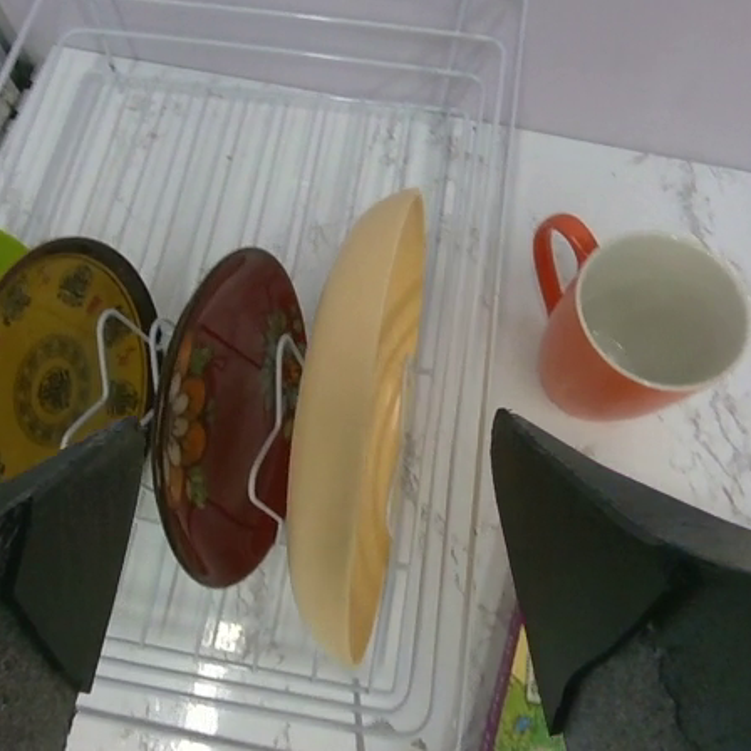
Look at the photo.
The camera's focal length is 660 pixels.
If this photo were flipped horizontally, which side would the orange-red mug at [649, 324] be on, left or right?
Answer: Left
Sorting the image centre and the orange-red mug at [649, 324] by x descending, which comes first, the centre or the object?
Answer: The object
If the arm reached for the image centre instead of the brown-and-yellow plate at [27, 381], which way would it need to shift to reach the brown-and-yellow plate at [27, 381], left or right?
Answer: Left
